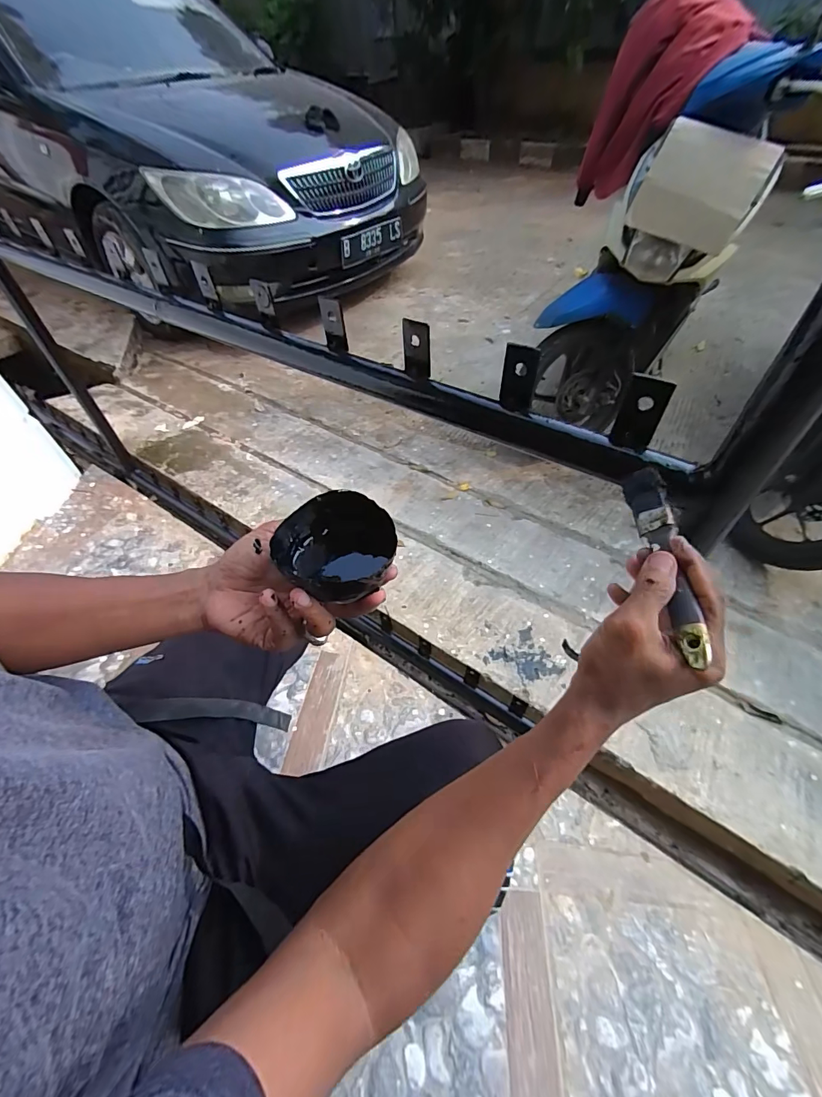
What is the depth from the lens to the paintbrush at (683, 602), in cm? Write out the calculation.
Edge pixels: (637, 471), (703, 671)
Actual span across the line of sight ≈ 15.1 cm
Span in pixels = √((703 - 637)² + (671 - 471)²) = 211 px
Focal length ≈ 430 px
Depth = focal length · actual span / span in pixels = 430 · 15.1 / 211 = 30.8 cm
